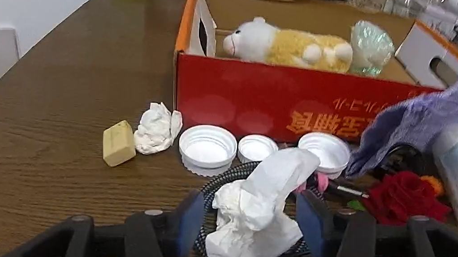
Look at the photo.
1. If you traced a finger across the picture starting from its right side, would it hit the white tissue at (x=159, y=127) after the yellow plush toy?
yes
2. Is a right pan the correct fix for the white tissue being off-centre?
no
